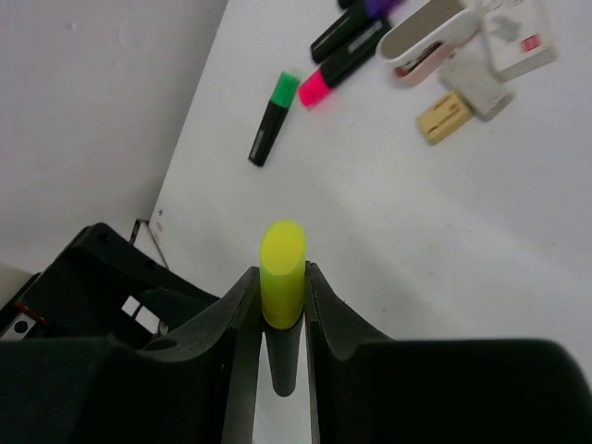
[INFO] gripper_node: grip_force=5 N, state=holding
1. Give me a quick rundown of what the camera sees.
A black two-fingered gripper is at the bottom of the view, with a marker between its fingers. Beyond it, a pale tabletop holds more markers and a cluster of small items, including some small blocks. A plain grey area fills the upper left.
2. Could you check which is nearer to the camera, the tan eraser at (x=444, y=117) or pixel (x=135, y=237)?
The tan eraser at (x=444, y=117)
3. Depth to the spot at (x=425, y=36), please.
0.240 meters
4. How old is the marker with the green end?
Can't tell its age from a photo.
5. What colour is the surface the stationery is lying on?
The surface is white.
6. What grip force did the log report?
5 N.
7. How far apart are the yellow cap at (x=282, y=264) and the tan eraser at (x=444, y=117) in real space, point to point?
0.186 meters
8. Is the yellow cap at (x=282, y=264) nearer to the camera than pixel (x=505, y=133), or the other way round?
The yellow cap at (x=282, y=264)
